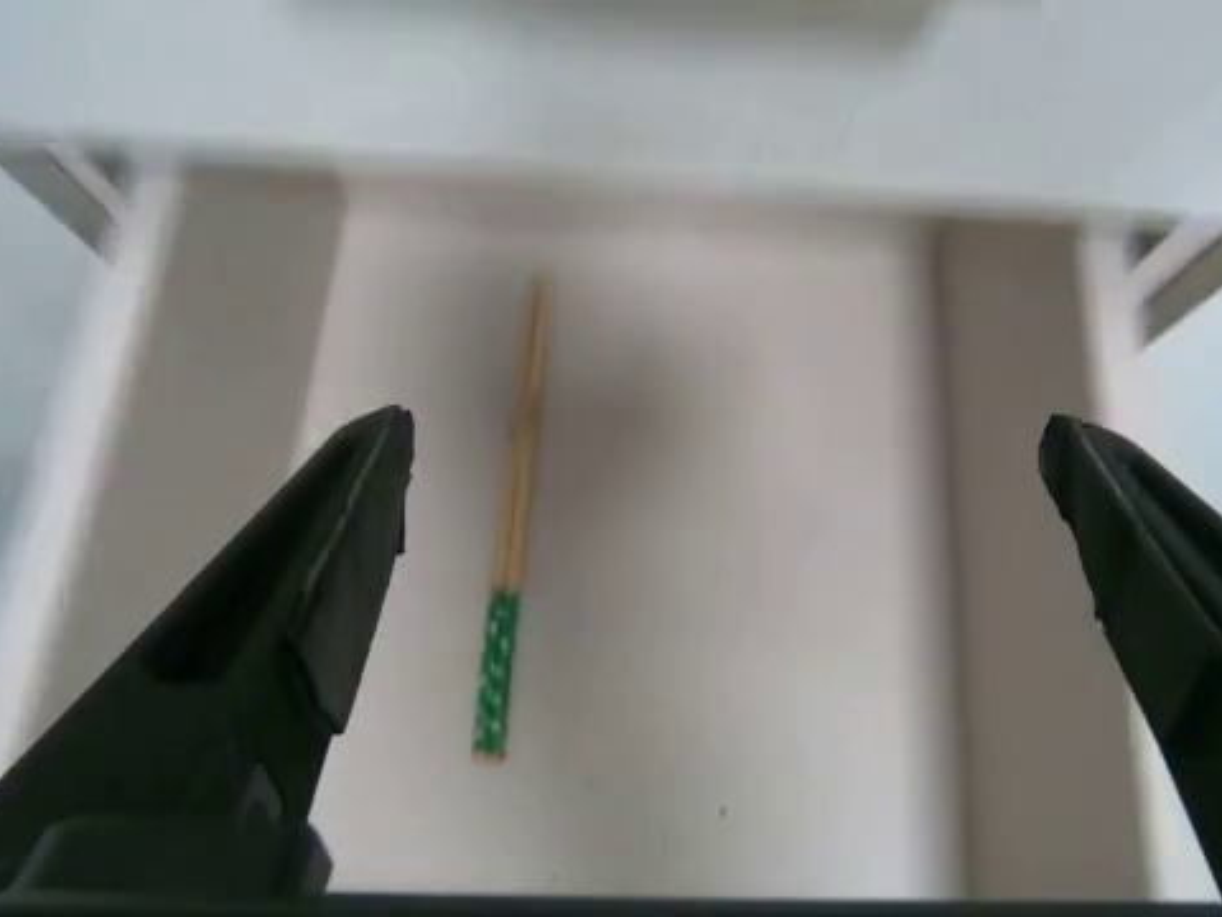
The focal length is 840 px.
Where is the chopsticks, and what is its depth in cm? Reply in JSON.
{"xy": [507, 566], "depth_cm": 38.5}
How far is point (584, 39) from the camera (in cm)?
20.7
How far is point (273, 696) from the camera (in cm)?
8.0
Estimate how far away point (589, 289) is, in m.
0.433
